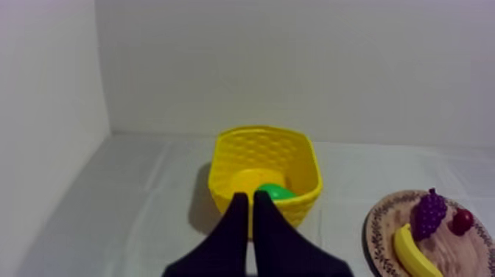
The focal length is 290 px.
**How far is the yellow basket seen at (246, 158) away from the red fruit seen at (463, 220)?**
roughly 51.7 cm

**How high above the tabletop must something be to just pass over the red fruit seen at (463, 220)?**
roughly 5.3 cm

